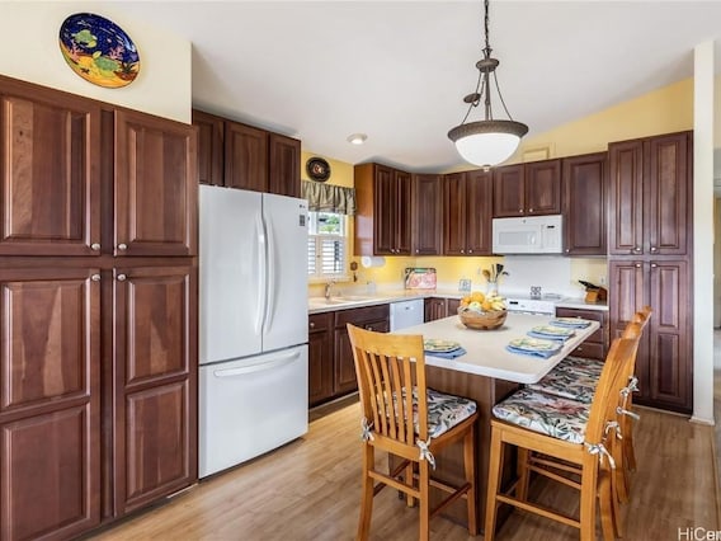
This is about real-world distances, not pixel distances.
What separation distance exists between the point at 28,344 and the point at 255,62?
2.04 meters

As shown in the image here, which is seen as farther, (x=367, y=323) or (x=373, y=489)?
(x=367, y=323)

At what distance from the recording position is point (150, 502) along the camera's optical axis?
2.14m

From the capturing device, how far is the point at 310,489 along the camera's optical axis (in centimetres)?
236

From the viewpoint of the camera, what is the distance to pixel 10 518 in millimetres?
1714

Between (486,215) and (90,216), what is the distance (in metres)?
3.93

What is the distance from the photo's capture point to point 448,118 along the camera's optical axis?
395 centimetres

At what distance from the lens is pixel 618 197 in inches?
141

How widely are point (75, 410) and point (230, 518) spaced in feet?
3.00

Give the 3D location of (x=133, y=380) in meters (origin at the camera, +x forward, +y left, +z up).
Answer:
(2.06, 1.11, -0.54)

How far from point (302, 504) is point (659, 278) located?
130 inches

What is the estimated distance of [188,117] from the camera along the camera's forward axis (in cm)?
245

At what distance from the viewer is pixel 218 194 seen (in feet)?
8.02

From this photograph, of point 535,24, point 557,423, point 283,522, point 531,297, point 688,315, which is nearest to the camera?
point 557,423

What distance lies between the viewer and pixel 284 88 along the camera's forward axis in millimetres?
3067

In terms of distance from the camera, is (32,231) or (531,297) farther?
(531,297)

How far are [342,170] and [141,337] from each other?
3.07 m

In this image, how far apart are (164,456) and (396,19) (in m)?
2.80

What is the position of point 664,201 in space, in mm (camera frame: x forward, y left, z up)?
(3353, -2567, 584)

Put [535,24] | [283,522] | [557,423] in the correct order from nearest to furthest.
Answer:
[557,423] < [283,522] < [535,24]

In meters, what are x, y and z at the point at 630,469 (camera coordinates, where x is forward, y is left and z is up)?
(2.46, -1.67, -1.23)

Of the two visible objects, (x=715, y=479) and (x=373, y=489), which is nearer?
(x=373, y=489)

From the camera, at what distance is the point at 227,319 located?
2.51 metres
